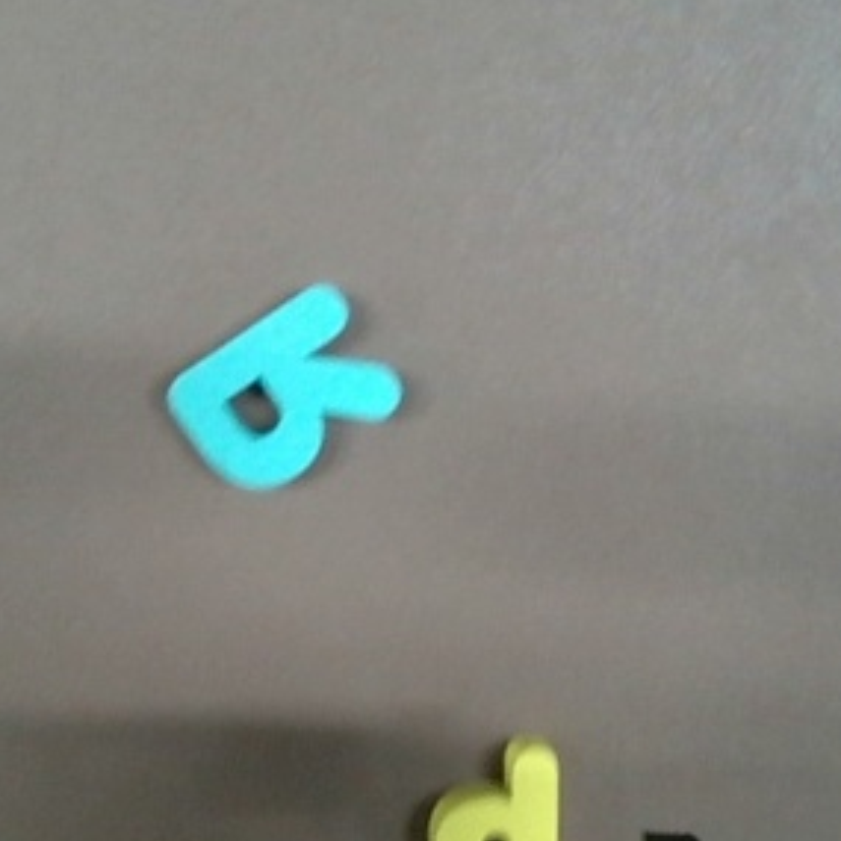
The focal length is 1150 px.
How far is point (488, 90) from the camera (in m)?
0.197
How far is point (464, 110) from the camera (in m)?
0.197
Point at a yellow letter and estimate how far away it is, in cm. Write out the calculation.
Pixel: (479, 812)
Edge pixels: (429, 832), (556, 832)
Apparent span = 556 − 429 = 127 px
True span ≈ 2.4 cm
Depth = focal length × true span / apparent span = 1150 × 2.4 / 127 = 21.7 cm
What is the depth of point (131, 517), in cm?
20.5
